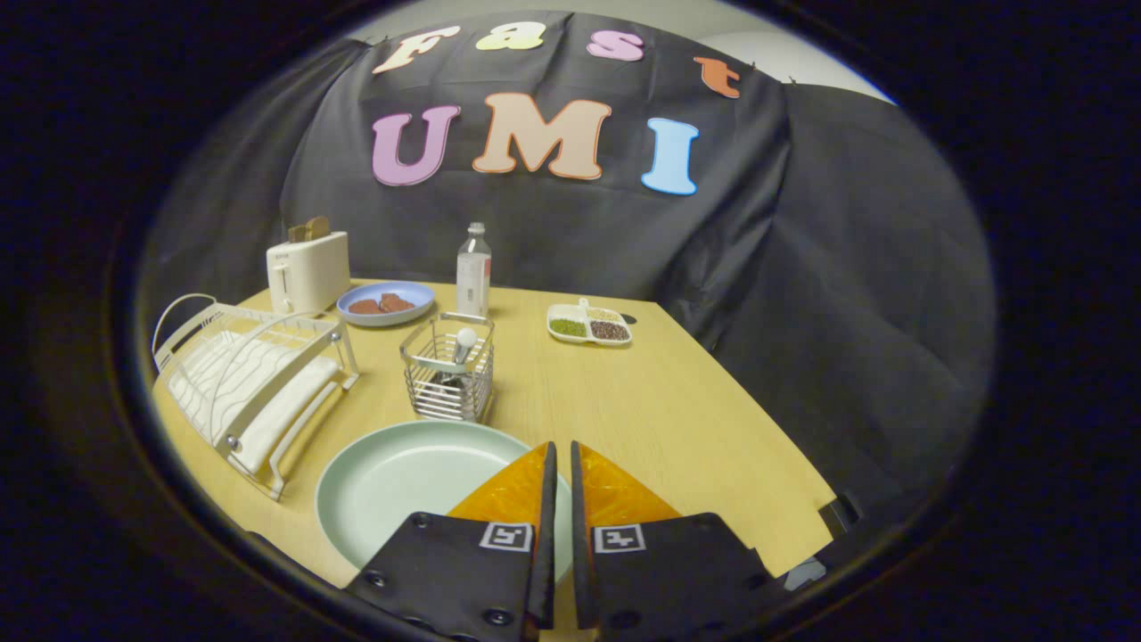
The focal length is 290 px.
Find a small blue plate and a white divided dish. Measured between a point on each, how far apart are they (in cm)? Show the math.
Small blue plate: at (414, 292), depth ~ 56.6 cm
White divided dish: at (576, 313), depth ~ 60.0 cm
Difference in the image plane ~ 36.0 cm
Depth difference = 60.0 - 56.6 = 3.4 cm
Total distance = sqrt(difference in the image plane**2 + depth difference**2) = sqrt(36.0**2 + 3.4**2) = 36.2 cm
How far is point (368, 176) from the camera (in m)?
0.605
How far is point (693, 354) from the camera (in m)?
0.522
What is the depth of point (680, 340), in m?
0.568
